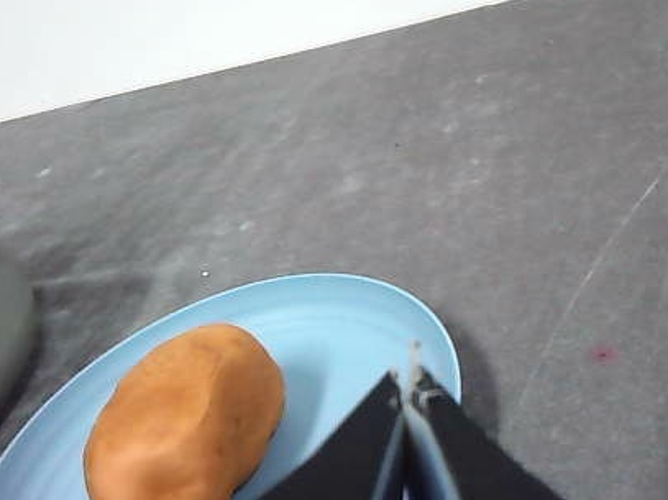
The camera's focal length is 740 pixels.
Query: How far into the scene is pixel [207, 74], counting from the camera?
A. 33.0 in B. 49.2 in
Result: A
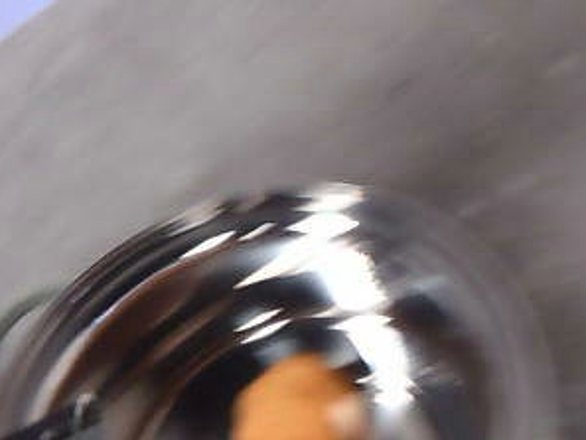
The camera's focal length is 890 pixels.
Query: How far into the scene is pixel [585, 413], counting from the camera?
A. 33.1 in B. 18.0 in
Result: B
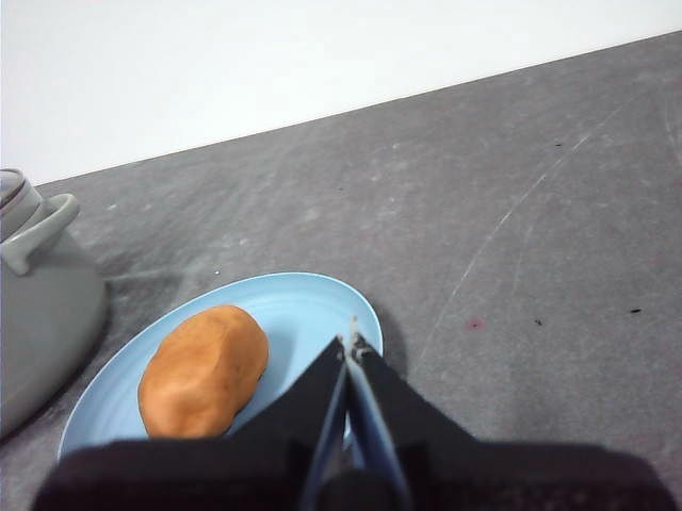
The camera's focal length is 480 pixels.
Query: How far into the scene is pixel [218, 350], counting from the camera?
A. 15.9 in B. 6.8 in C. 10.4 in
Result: C
